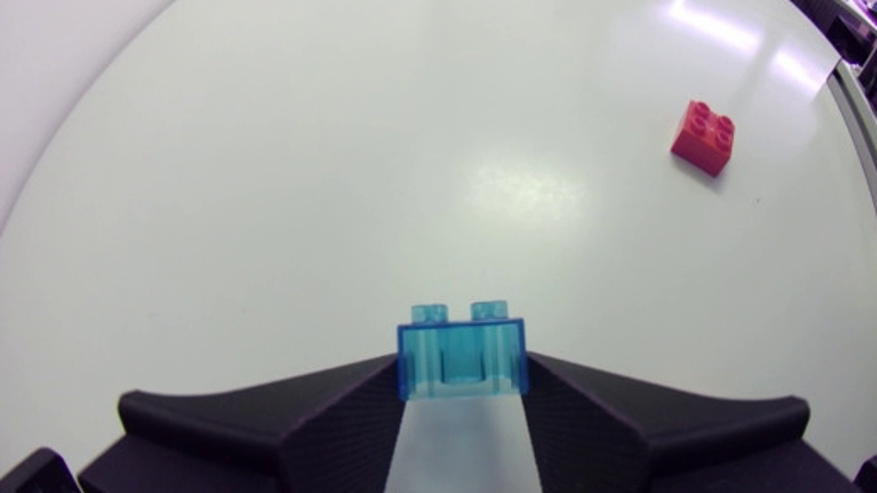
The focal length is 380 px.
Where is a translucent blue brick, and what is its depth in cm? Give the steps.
Location: (462, 360)
Edges: (398, 352), (523, 347)
Apparent size = √((523 − 398)² + (352 − 347)²) = 125 px
Real size ≈ 3.1 cm
Depth = focal length × real size ÷ apparent size = 380 × 3.1 ÷ 125 = 9.4 cm
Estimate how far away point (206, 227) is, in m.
0.175
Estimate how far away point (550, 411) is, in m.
0.075
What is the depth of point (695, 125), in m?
0.165
